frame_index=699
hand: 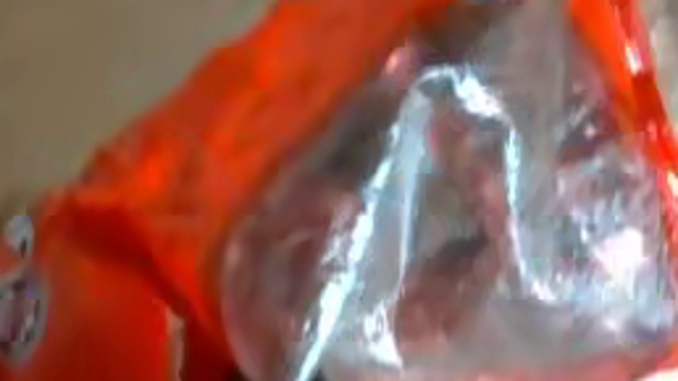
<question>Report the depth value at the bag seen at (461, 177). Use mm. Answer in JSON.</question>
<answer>{"value_mm": 99}</answer>
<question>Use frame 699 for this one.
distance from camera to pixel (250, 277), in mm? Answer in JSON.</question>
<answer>{"value_mm": 89}</answer>
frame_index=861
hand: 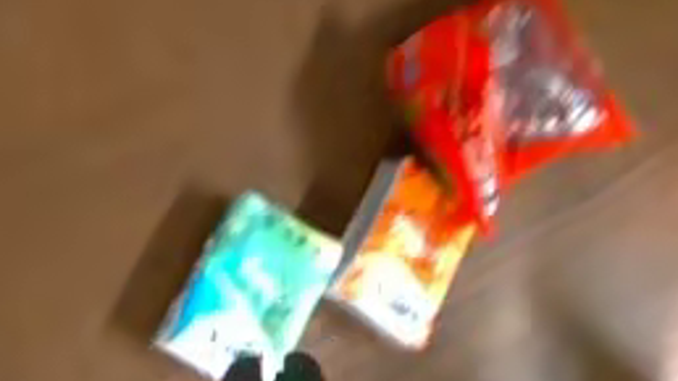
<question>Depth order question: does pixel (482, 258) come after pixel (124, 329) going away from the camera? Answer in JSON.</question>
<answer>{"value": true}</answer>
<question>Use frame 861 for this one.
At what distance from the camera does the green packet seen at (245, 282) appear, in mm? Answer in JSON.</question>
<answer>{"value_mm": 366}</answer>
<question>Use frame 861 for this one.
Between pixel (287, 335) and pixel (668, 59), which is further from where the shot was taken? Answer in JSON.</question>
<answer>{"value": "pixel (668, 59)"}</answer>
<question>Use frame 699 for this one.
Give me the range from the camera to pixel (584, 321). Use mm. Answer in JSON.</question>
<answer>{"value_mm": 109}</answer>
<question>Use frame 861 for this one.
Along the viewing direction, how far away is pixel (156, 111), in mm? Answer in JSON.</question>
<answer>{"value_mm": 388}</answer>
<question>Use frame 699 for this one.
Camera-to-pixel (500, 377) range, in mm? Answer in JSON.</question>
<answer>{"value_mm": 108}</answer>
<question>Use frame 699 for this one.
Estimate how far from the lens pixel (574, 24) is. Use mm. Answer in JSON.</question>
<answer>{"value_mm": 100}</answer>
